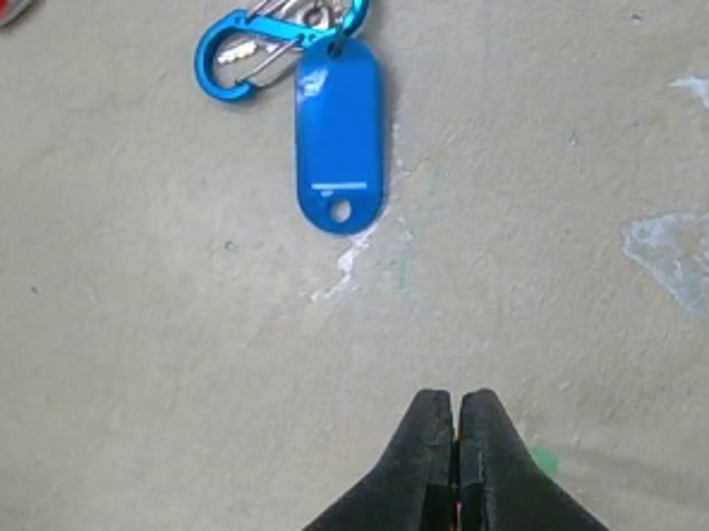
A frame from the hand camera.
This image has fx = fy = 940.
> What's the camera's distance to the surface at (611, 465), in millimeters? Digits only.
210
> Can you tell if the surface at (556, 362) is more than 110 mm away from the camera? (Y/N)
Y
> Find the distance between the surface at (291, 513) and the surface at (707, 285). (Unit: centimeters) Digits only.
11.7
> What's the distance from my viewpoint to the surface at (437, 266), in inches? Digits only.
9.1
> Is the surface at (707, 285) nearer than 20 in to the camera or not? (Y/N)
Y
